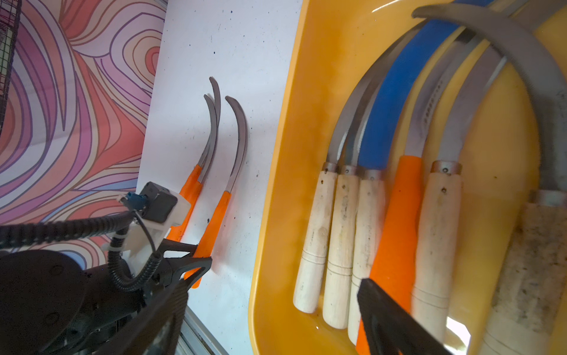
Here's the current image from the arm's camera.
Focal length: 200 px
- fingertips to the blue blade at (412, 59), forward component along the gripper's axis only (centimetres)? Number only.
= 13.8
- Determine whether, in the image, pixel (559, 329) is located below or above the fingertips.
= Below
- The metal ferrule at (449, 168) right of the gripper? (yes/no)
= Yes
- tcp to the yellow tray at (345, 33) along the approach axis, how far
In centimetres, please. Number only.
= 19.1
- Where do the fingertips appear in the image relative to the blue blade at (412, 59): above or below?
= Below
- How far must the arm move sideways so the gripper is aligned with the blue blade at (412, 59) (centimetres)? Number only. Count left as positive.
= -12.0
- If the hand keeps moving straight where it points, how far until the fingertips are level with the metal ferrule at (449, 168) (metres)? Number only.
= 0.068
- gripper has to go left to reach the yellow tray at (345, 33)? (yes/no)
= No
